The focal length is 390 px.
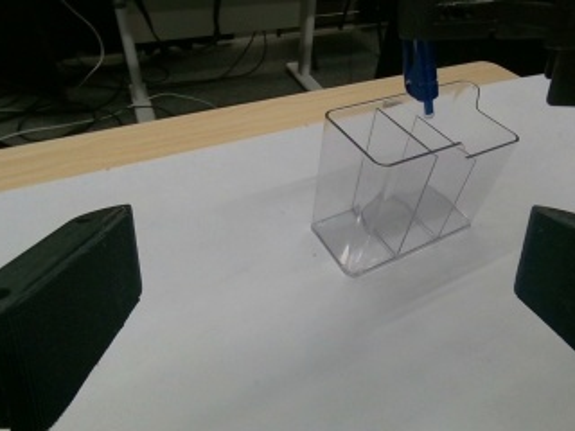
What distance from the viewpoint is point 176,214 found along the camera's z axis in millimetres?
312

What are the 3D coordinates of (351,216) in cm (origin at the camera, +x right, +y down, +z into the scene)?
(4.1, 0.1, 24.8)

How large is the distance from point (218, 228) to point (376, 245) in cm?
12.1

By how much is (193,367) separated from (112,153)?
0.255 m

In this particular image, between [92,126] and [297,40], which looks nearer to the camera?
[92,126]

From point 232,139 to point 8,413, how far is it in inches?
15.06

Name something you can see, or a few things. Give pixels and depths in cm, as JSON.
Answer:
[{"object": "organizer", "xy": [410, 193], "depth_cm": 23.3}]

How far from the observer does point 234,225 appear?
306mm

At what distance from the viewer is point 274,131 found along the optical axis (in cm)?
43.6

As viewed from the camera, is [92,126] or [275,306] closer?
[275,306]

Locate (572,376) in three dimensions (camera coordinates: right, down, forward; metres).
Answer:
(0.175, 0.099, 0.231)

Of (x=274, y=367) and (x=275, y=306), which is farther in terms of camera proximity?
(x=275, y=306)

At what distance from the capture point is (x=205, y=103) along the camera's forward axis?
166.4 cm

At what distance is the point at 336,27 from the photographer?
7.671 ft

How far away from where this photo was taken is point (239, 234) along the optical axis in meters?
0.300

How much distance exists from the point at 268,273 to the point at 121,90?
1.695m

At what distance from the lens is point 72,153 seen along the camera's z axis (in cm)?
39.0

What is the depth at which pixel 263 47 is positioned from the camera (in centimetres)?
210.2
